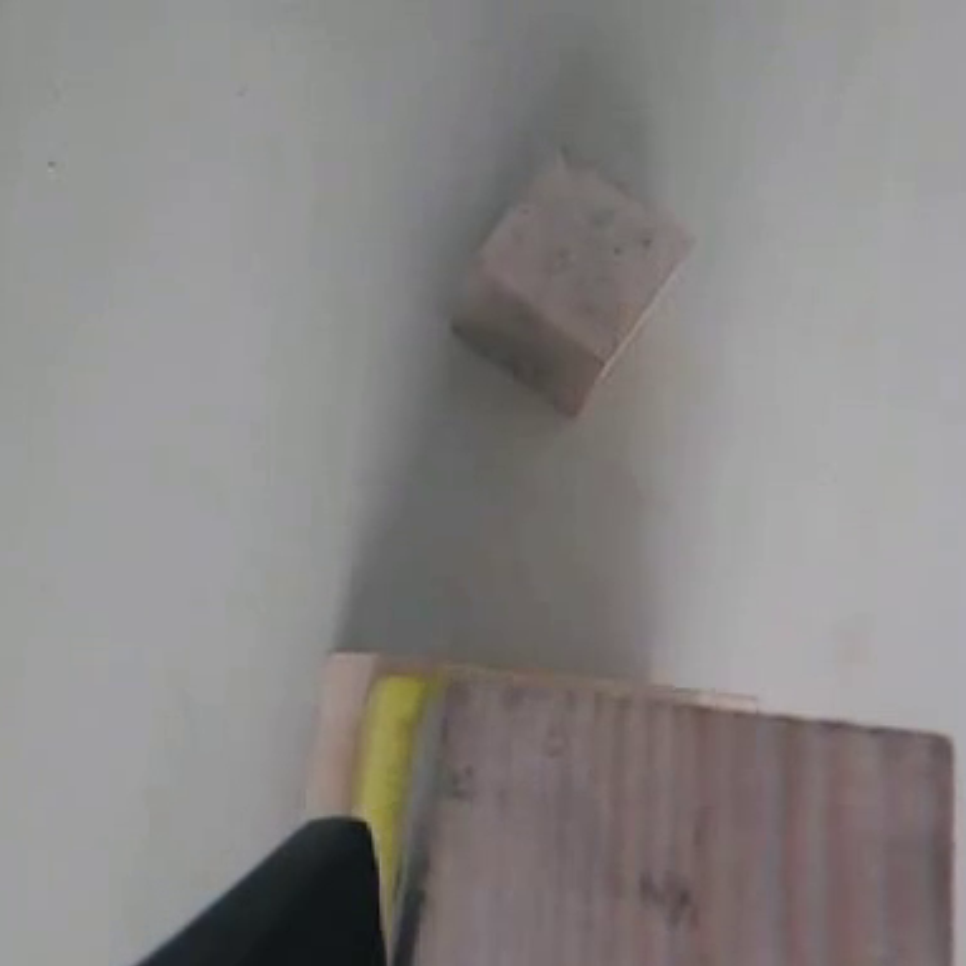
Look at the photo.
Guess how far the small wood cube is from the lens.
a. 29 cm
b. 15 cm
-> a.
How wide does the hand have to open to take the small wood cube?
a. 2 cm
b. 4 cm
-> b.
